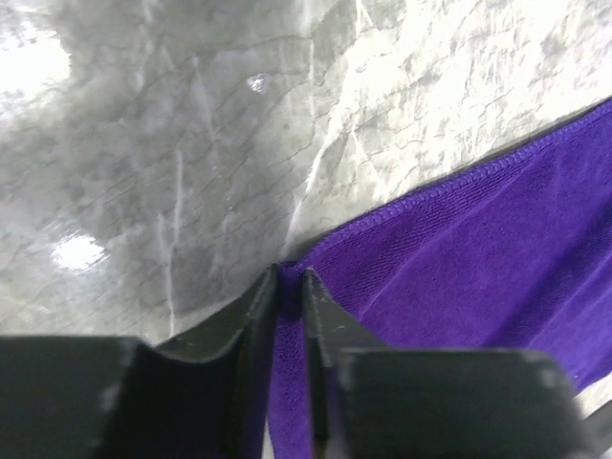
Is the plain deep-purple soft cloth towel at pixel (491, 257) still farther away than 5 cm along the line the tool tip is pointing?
no
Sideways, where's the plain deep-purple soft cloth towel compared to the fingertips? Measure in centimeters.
11 cm to the right
